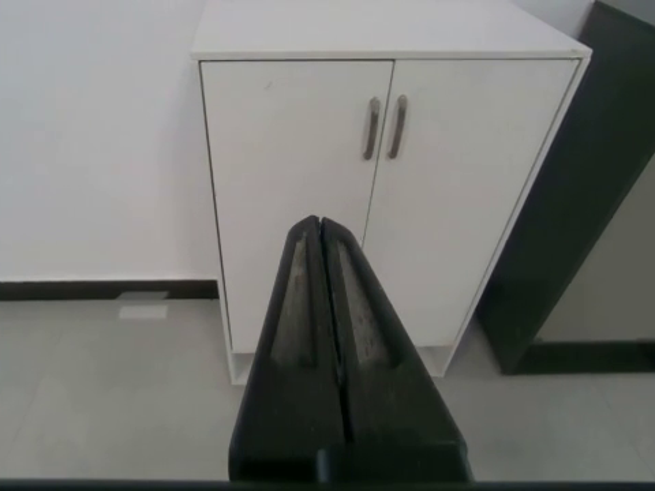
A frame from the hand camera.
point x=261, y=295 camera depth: 921 mm
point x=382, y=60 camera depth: 638 mm
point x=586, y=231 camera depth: 957 mm
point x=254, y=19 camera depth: 710 mm
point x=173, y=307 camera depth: 1327 mm
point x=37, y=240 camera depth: 1148 mm
